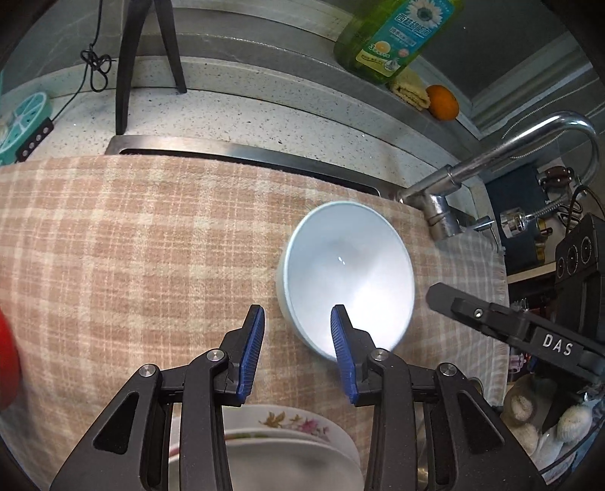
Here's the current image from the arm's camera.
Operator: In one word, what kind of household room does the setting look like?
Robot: Kitchen
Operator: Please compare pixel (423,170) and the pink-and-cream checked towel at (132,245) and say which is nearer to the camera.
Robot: The pink-and-cream checked towel at (132,245).
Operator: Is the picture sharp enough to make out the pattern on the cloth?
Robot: Yes, the picture is clear enough to see the checked pattern.
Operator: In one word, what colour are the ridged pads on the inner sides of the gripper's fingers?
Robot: Blue
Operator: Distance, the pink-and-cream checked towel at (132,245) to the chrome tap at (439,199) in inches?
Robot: About 13 in.
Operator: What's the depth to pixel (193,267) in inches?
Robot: About 6 in.
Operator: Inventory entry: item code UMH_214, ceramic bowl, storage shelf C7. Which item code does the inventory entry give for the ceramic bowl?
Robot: UMH_214
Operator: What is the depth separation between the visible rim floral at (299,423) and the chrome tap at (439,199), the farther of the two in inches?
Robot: About 5 in.
